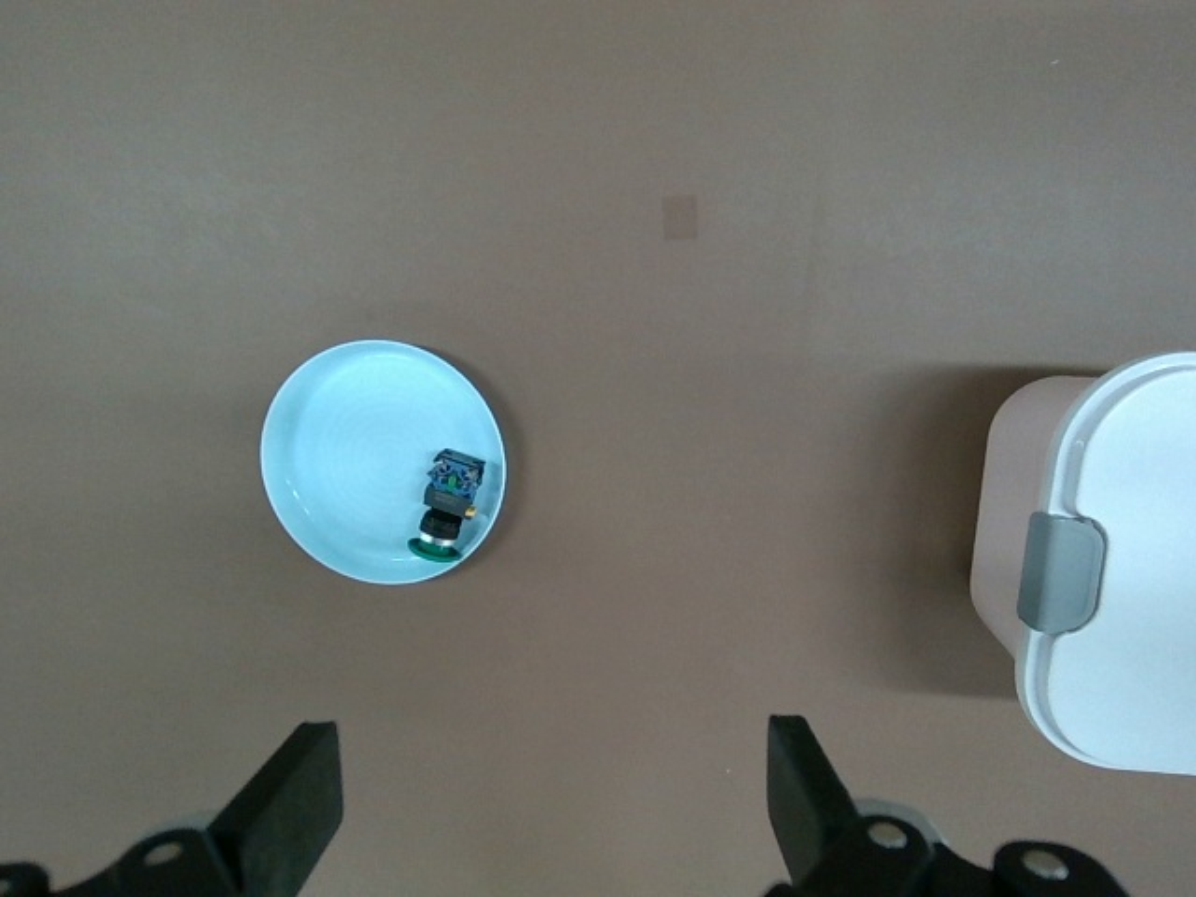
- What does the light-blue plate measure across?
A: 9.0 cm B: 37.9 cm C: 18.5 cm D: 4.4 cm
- C
